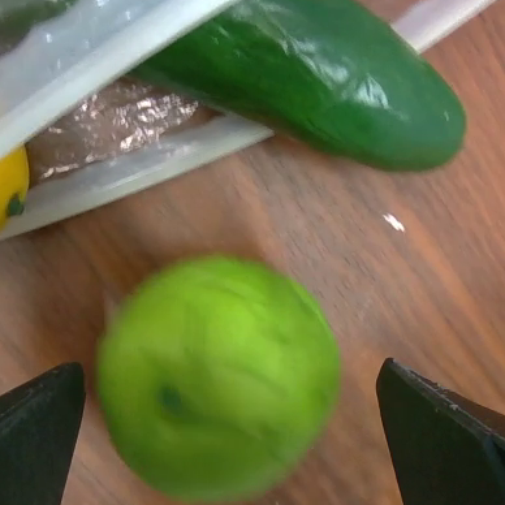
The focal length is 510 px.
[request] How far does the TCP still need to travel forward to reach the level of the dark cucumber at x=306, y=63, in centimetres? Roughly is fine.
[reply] 5
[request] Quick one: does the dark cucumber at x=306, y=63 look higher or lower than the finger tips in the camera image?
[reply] higher
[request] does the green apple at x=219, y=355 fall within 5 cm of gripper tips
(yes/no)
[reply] yes
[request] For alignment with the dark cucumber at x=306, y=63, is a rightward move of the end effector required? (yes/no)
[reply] yes
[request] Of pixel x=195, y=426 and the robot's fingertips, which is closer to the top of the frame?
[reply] the robot's fingertips
